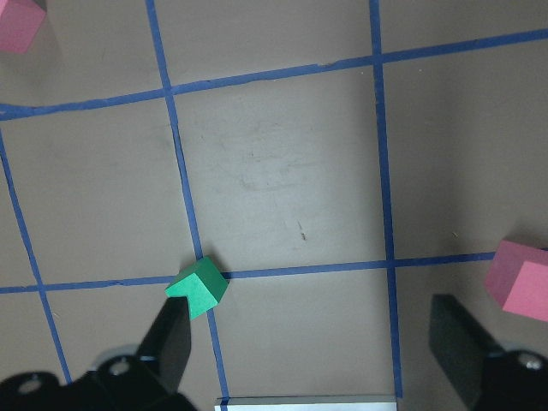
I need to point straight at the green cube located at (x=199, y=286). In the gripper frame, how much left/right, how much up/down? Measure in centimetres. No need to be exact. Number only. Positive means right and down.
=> (-11, 12)
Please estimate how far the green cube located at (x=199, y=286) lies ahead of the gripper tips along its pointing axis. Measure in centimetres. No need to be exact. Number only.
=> 29
